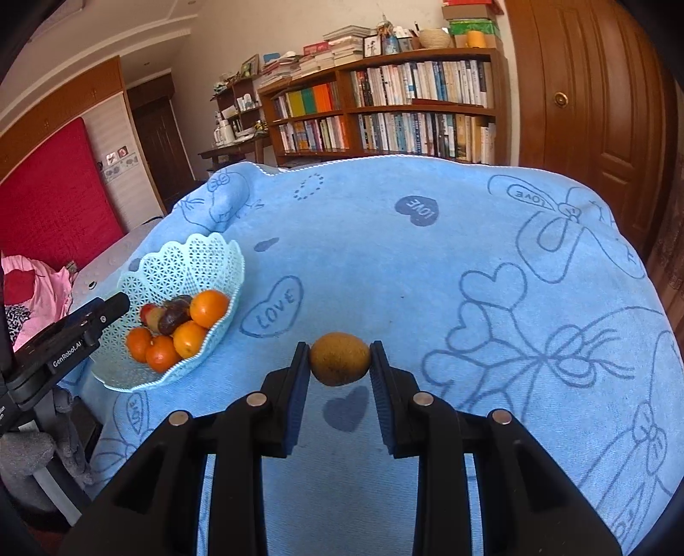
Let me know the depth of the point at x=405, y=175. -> ~41.4 cm
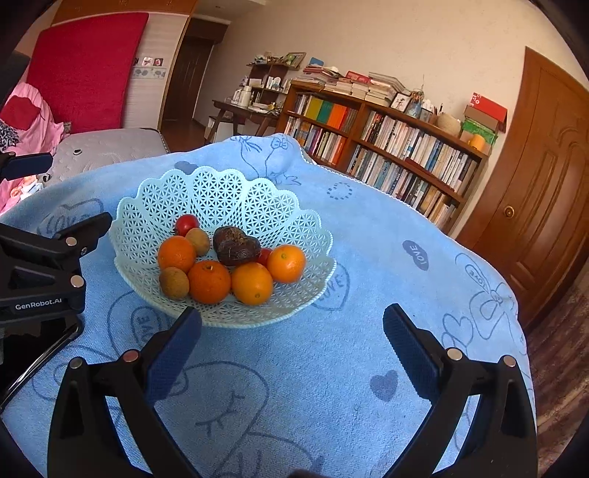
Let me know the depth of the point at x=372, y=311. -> ~24.2 cm
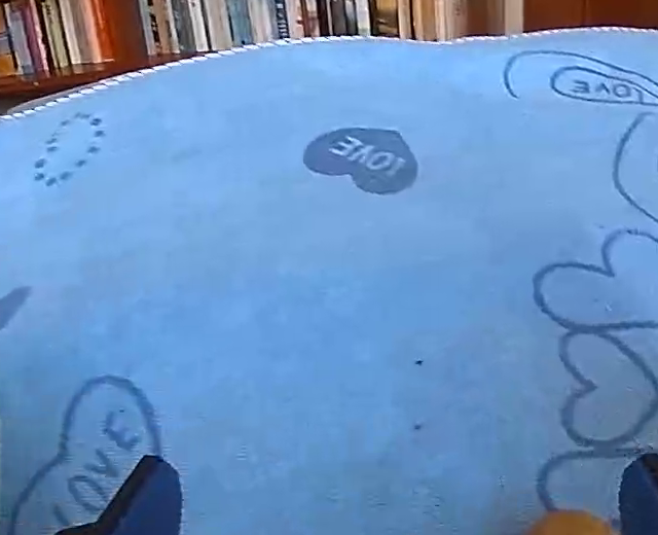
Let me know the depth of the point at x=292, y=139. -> ~39.0 cm
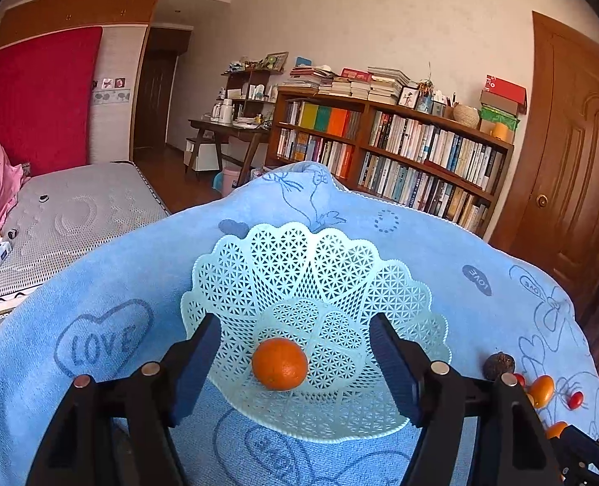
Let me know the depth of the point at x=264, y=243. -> ~25.8 cm
